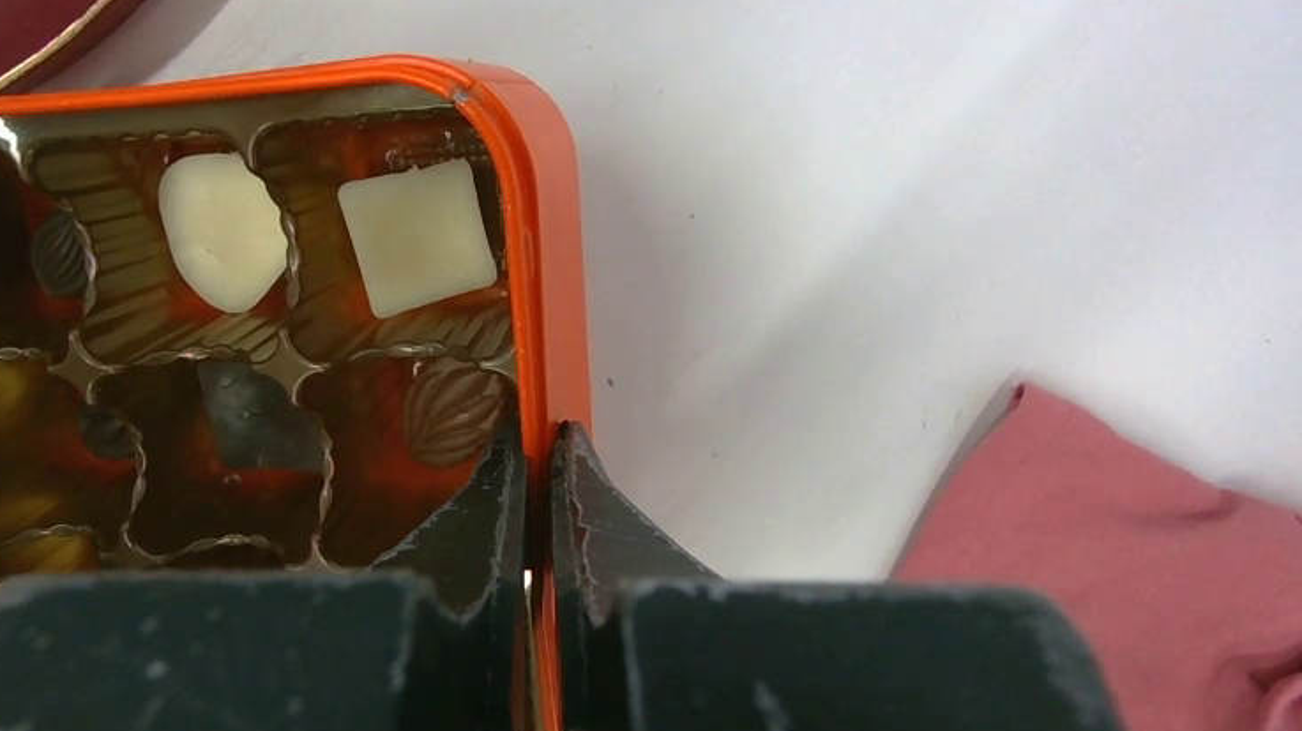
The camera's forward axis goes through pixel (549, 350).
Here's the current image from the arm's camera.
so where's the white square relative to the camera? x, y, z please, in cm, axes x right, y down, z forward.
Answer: (-2.7, -2.5, 15.5)
